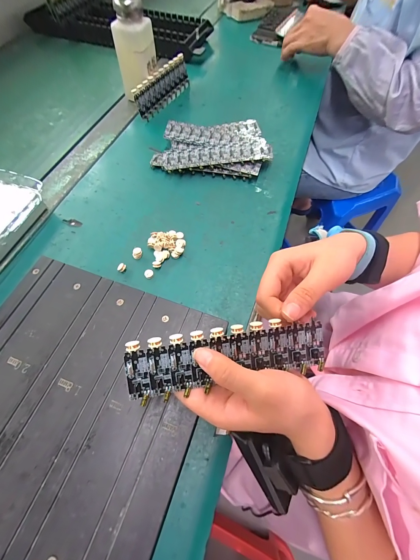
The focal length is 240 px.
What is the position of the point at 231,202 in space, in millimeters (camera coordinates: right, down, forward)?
(31, -112, 346)

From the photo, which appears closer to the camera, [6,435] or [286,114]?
[6,435]

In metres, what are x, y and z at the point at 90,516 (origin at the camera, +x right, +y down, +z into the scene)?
(-0.089, 0.176, 0.179)

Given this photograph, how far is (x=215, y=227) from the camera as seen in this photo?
12.79 inches

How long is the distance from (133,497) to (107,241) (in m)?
0.261

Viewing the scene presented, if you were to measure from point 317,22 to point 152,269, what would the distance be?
1.889 feet

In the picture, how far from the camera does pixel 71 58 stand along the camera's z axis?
52.7 centimetres

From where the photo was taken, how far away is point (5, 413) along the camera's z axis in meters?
0.206

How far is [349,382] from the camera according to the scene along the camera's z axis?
231 millimetres

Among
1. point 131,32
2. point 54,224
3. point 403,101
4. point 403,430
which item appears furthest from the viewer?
point 403,101

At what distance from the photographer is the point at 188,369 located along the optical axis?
0.183 meters

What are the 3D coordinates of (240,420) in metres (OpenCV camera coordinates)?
(0.022, 0.099, 0.170)

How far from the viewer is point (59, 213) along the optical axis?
32.5 cm

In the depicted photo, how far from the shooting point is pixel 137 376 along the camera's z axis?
0.578 ft

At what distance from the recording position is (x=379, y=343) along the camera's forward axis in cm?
22.2

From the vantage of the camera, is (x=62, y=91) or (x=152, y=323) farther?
(x=62, y=91)

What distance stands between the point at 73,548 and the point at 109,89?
2.160 feet

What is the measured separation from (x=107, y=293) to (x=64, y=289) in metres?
0.046

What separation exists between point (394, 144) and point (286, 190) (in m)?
0.439

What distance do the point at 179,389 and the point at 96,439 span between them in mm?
88

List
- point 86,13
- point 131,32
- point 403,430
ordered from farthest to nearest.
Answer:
point 86,13, point 131,32, point 403,430

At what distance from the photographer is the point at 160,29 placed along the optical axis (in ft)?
1.649

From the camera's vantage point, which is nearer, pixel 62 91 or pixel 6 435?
pixel 6 435
